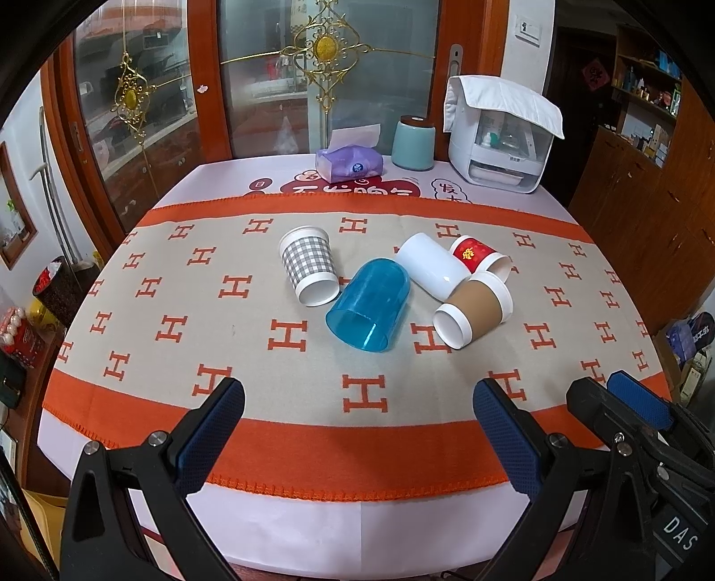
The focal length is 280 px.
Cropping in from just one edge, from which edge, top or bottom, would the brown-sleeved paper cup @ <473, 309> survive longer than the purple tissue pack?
top
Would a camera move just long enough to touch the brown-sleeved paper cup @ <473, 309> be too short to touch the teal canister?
yes
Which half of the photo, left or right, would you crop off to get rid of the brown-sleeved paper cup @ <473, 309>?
right
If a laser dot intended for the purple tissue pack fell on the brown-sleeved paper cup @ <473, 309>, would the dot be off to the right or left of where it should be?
right
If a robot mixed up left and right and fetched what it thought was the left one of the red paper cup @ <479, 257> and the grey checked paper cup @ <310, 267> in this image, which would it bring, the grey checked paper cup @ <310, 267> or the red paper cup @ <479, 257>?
the red paper cup
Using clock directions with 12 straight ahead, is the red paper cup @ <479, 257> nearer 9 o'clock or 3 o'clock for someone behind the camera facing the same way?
3 o'clock
